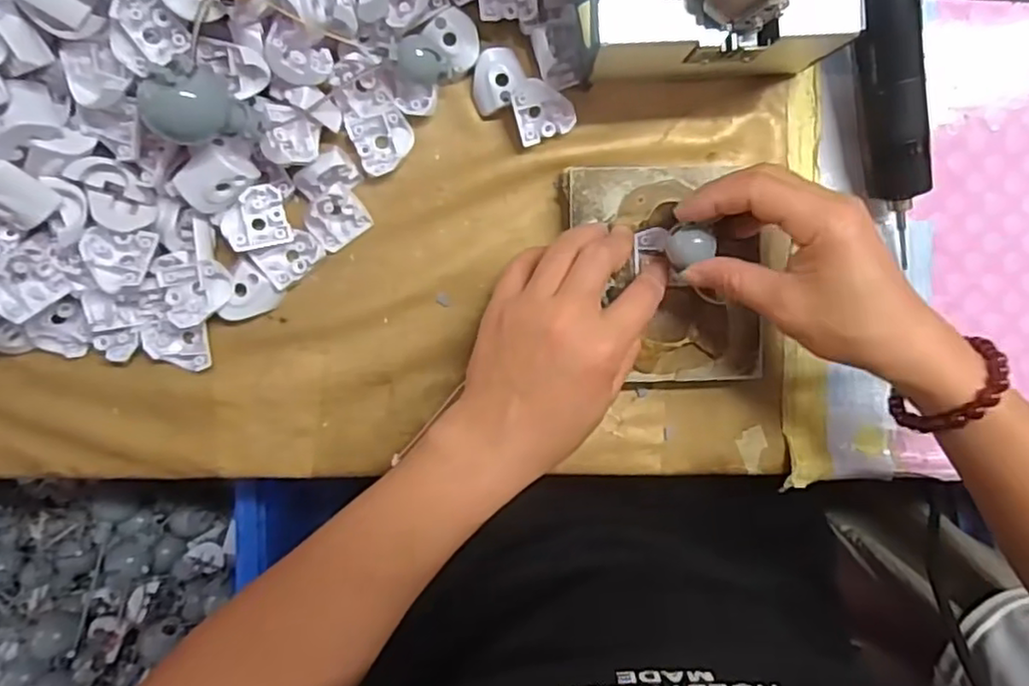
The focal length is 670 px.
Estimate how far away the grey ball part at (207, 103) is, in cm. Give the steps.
Opposite edges: (137, 114), (259, 114)
True span ≈ 5.7 cm
Span in pixels = 259 − 137 = 122 px
Depth = focal length × true span / span in pixels = 670 × 5.7 / 122 = 31.3 cm
